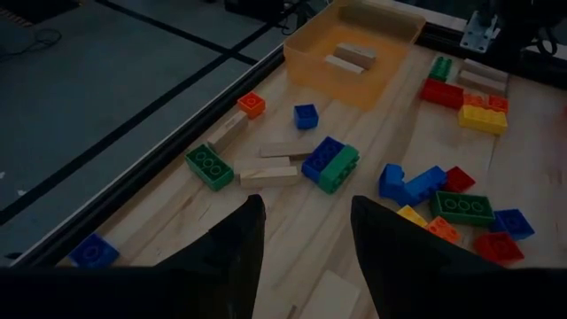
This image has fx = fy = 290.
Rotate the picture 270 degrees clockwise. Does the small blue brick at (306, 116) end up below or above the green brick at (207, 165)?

Above.

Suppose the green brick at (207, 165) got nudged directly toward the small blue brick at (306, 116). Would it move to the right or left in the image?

Right.

